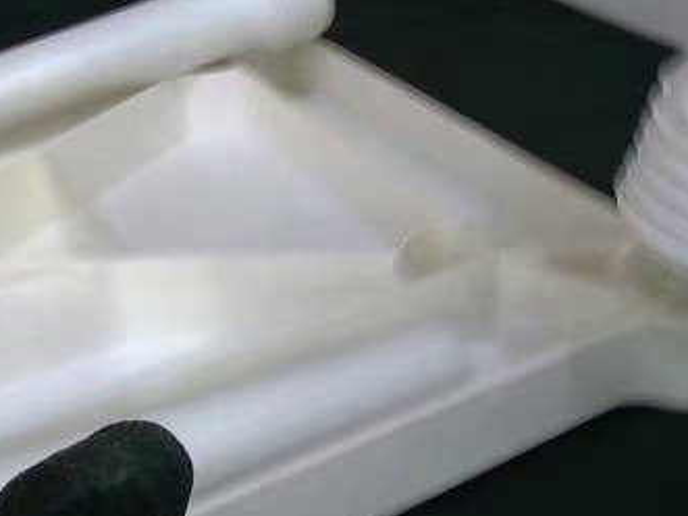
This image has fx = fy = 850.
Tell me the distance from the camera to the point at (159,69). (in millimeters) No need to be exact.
About 407 mm.
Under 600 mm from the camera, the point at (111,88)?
Yes.
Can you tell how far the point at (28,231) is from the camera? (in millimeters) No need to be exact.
About 349 mm.
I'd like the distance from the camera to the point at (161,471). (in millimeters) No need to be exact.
About 89 mm.
